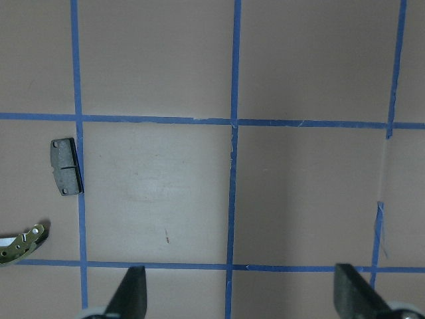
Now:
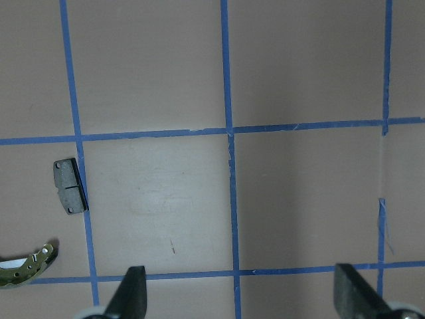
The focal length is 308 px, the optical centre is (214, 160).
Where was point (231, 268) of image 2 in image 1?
[224, 262]
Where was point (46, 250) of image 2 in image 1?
[36, 231]
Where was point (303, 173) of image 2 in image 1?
[304, 171]
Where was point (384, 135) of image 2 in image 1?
[387, 138]
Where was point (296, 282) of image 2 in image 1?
[288, 280]
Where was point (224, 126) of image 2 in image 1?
[229, 117]
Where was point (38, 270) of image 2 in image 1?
[26, 250]
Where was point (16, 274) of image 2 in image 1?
[3, 253]
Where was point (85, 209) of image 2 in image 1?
[81, 191]
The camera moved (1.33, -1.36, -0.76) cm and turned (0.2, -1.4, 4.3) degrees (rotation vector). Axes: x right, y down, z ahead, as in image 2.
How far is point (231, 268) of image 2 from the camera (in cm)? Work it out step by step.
Match in image 1: (224, 262)
Lens distortion: small
Without the rotation = (224, 262) rotated by (-0.2, 1.4, -4.3) degrees = (239, 262)
Disparity in x = 239 - 231 = 8 px, too small to triangulate
Depth ≈ 51.5 cm
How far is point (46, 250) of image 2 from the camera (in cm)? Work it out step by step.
Match in image 1: (36, 231)
Lens distortion: small
Without the rotation = (36, 231) rotated by (-0.2, 1.4, -4.3) degrees = (51, 244)
Disparity in y = 244 - 250 = -6 px, too small to triangulate
Depth ≈ 49.4 cm
